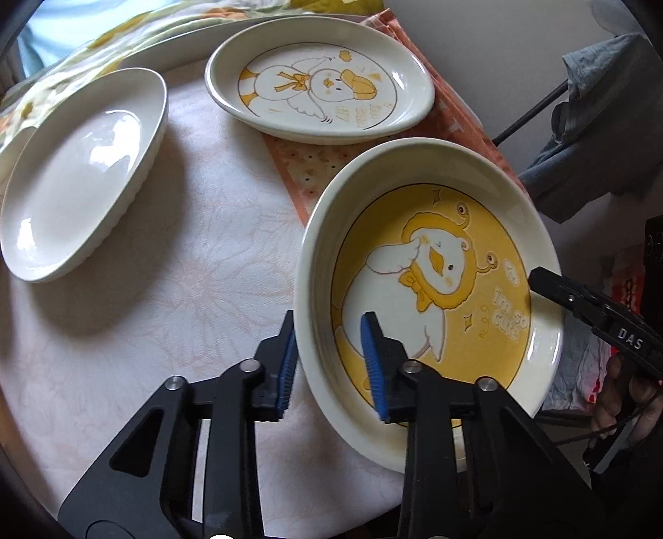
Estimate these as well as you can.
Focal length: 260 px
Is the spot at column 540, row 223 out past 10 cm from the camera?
Yes.
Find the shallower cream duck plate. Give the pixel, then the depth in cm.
column 323, row 87, 17.2 cm
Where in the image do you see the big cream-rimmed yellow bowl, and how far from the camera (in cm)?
column 431, row 290, 14.0 cm
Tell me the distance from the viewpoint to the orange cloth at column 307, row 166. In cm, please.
~15.5 cm.
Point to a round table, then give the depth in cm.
column 174, row 299, 11.6 cm
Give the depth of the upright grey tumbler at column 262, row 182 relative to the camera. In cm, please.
Not found.
